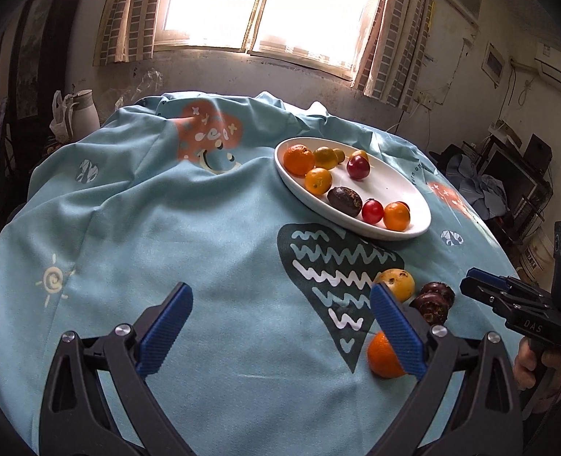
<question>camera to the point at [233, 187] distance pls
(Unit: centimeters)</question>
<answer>Around 25.7 centimeters.</answer>
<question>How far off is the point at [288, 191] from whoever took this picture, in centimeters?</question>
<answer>Around 27.8 centimeters.</answer>
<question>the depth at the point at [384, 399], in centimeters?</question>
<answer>Around 12.4 centimeters.</answer>
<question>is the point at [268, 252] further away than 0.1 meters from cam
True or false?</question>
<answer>True.</answer>
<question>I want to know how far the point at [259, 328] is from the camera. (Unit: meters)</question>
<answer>Around 0.154 meters.</answer>
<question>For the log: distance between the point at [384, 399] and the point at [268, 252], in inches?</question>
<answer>Around 6.6 inches.</answer>
